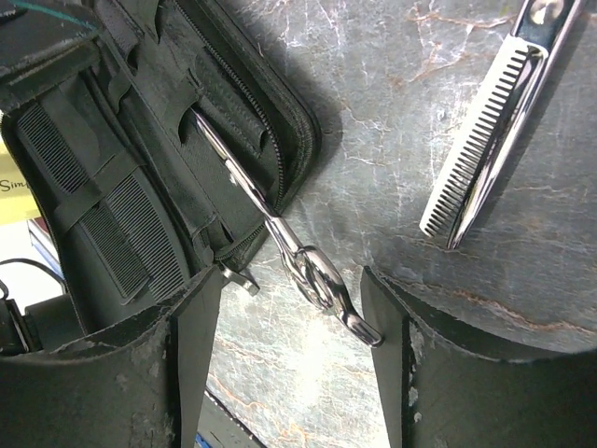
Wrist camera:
Which one's nearer, pixel x=323, y=217 or pixel x=399, y=219?
[A] pixel x=399, y=219 [B] pixel x=323, y=217
Answer: A
Estimate depth: pixel x=293, y=19.
[A] 15 cm [B] 9 cm [C] 4 cm [D] 6 cm
Answer: A
So how far away from us is pixel x=256, y=403 in this picture?
[A] 24 cm [B] 17 cm
Answer: A
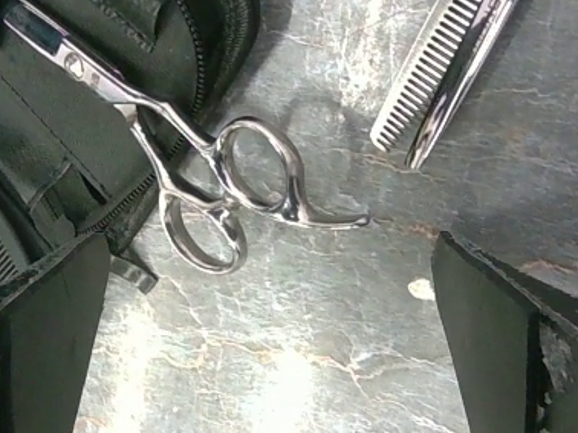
Which one's nearer, pixel x=185, y=375 or pixel x=135, y=169?
[A] pixel x=135, y=169 [B] pixel x=185, y=375
Answer: A
Estimate depth: pixel x=175, y=46.
[A] 16 cm [B] 27 cm
Answer: A
So how far away from us is pixel x=461, y=45 in this picture?
[A] 13 cm [B] 6 cm
Answer: A
